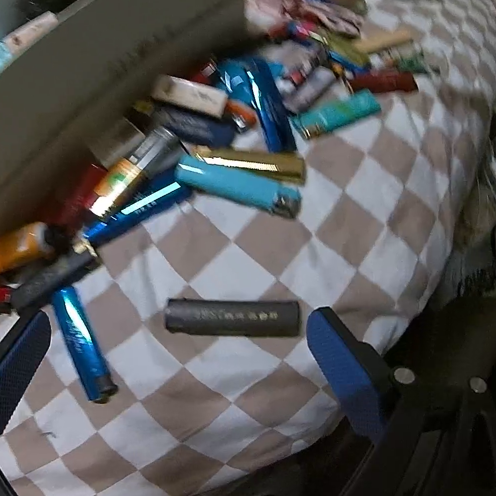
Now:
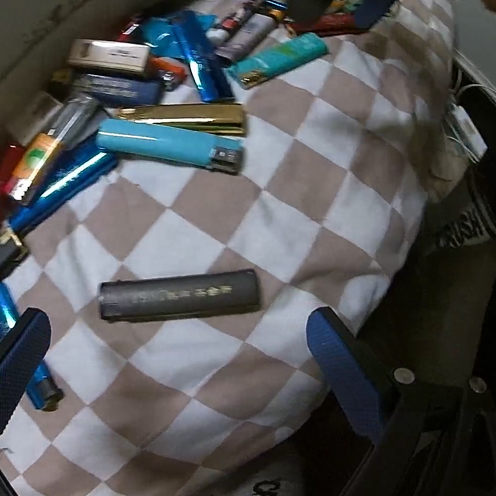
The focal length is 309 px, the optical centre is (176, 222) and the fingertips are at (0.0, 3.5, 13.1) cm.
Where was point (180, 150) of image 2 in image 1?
[247, 192]
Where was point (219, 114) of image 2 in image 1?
[282, 163]
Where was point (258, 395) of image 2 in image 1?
[286, 407]
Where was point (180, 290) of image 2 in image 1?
[236, 312]
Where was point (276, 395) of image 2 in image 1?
[300, 409]
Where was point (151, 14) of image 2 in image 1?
[225, 55]
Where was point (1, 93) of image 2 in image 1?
[89, 116]
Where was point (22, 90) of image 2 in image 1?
[107, 116]
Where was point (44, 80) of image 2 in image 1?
[126, 108]
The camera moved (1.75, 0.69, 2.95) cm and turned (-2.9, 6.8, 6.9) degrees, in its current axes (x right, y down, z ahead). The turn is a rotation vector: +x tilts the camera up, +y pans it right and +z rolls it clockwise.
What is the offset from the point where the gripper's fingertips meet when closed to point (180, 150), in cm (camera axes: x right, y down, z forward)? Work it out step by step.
Match in image 1: (247, 192)
Lens distortion: too large to triangulate
Depth by eye: about 16.5 cm
Right of the camera = (x - centre x) * depth / focal length = (180 - 176) * 16.5 / 309 = 0.2 cm
Down from the camera = (y - centre y) * depth / focal length = (150 - 222) * 16.5 / 309 = -3.8 cm
From the fingertips = (right, down, depth) - fingertips = (0.2, -3.8, 16.5) - (0.0, 3.5, 13.1) = (0.2, -7.3, 3.4) cm
Between the fingers? no
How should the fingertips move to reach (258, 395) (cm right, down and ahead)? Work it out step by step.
Match in image 1: (286, 407)
Lens distortion: too large to triangulate
Depth by eye: about 13.7 cm
Right of the camera: about 4.3 cm
Down from the camera: about 8.9 cm
From the fingertips = (right, down, depth) - fingertips = (4.3, 8.9, 13.7) - (0.0, 3.5, 13.1) = (4.3, 5.4, 0.6) cm
Between the fingers? no
